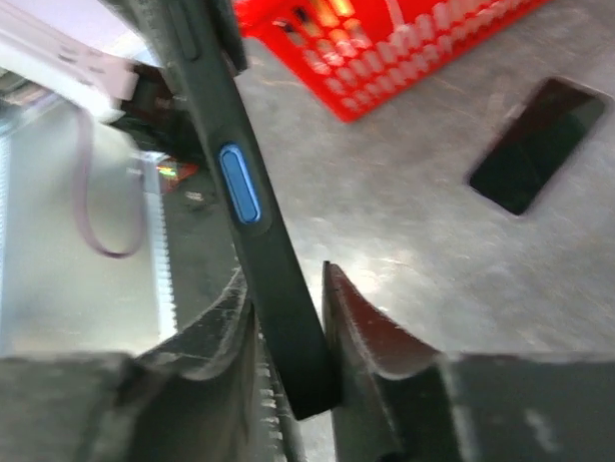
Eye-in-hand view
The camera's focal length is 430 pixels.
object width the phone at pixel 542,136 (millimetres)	66
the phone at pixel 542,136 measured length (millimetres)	146
